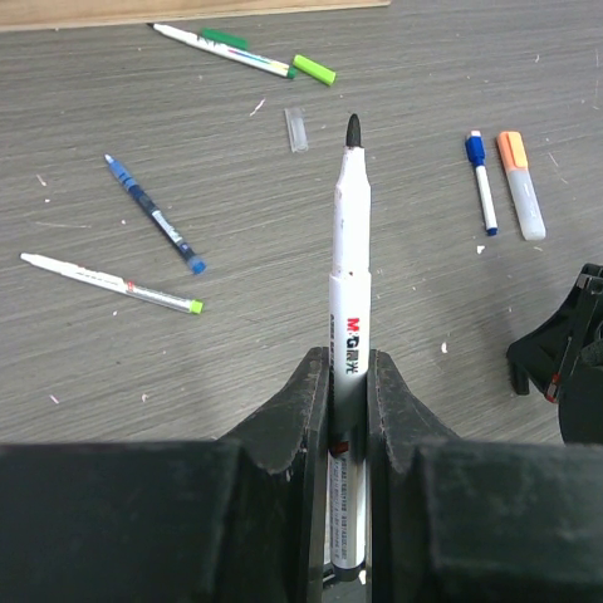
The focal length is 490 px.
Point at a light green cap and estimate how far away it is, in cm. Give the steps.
Position in the image: (313, 69)
Opposite edges: (293, 58), (335, 81)
Size in the image = √((335 - 293)² + (81 - 58)²) = 48 px
True size ≈ 4.4 cm
Distance = focal length · true size / size in the image = 490 · 4.4 / 48 = 44.9 cm
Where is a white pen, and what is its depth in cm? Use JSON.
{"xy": [351, 240], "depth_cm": 11.1}
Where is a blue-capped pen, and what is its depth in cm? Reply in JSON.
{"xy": [483, 182], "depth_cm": 47.7}
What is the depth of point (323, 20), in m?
0.494
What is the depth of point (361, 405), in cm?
12.5
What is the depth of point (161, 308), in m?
0.364
